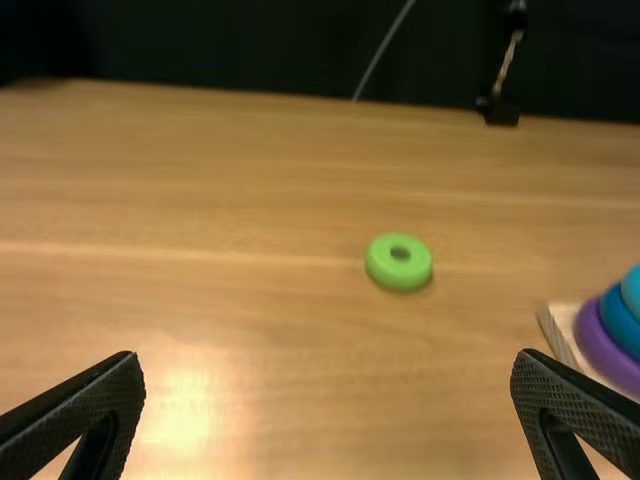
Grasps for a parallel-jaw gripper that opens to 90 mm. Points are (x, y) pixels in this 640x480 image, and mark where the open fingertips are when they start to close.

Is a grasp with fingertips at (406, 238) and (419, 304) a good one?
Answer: Yes

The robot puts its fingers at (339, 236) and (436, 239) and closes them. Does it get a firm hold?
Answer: No

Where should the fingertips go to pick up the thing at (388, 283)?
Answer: [[353, 255], [443, 281]]

